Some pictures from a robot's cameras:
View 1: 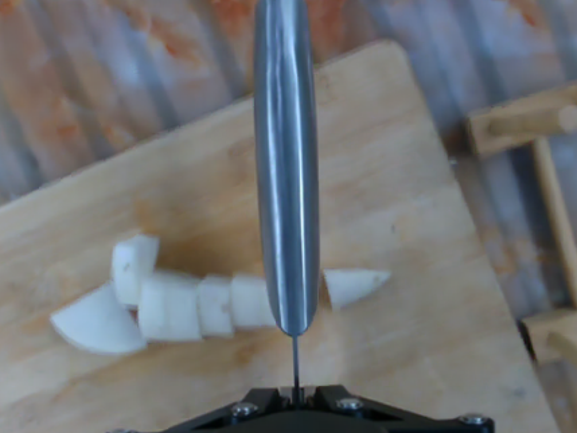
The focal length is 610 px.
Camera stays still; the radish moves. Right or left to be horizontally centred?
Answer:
right
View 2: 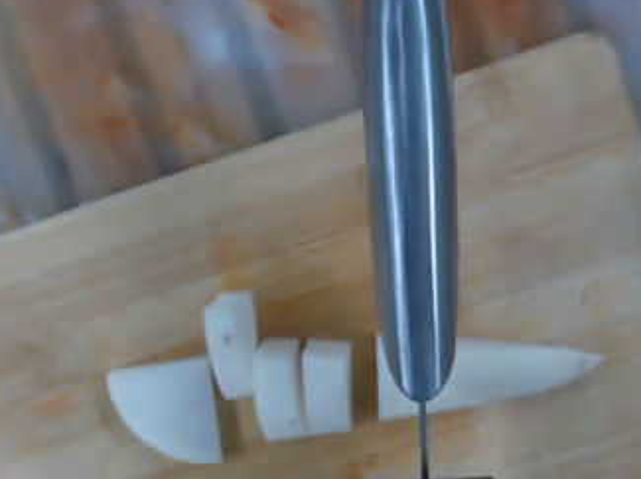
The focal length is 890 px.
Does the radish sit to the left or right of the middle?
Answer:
left
